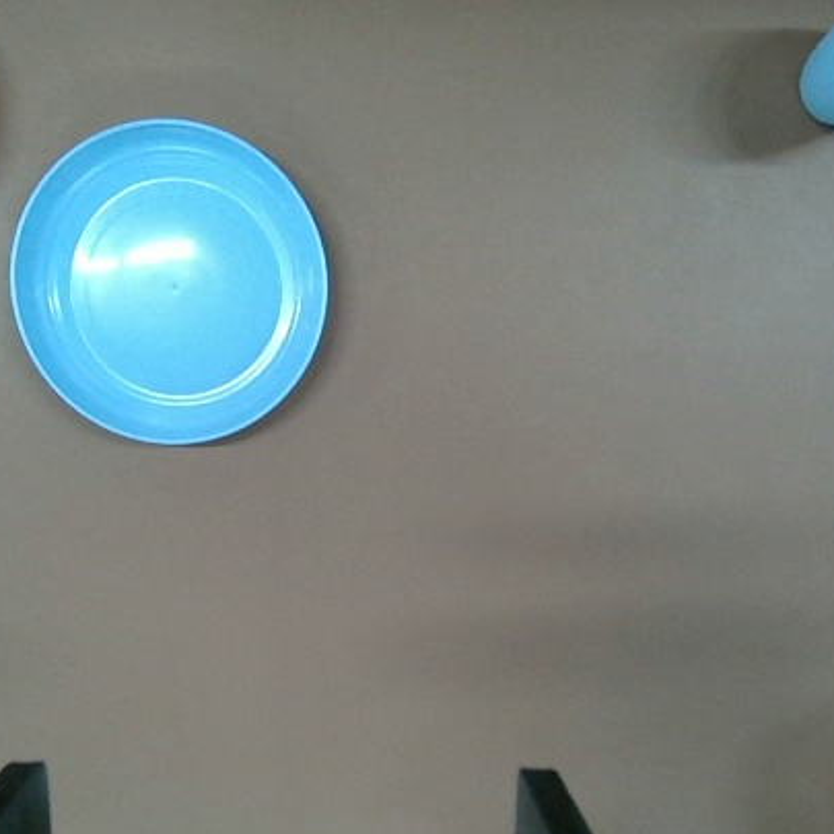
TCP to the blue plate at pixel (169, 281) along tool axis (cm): 37
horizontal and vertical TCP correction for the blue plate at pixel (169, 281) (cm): left 10, then up 16
